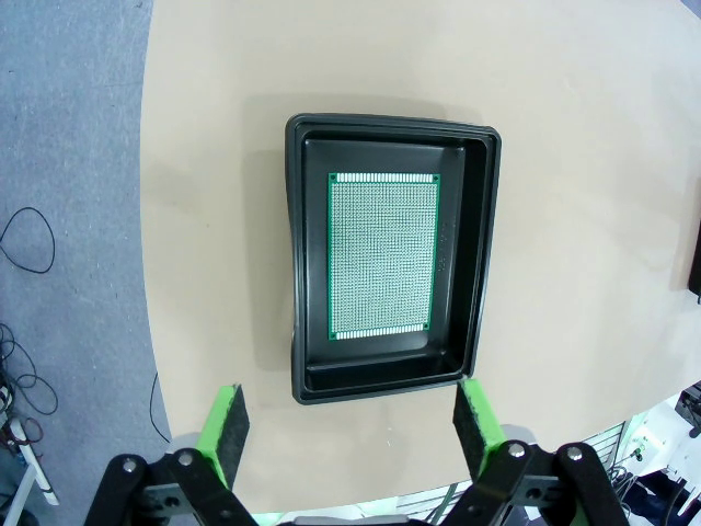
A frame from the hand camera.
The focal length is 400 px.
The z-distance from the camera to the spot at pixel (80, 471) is 119.1 cm.
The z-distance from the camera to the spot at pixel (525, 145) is 28.0 cm.
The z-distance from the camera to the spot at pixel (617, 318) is 37.1 cm.
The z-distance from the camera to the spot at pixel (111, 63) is 85.4 cm.
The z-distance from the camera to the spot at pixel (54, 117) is 84.8 cm.
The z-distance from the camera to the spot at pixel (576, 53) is 26.8 cm.
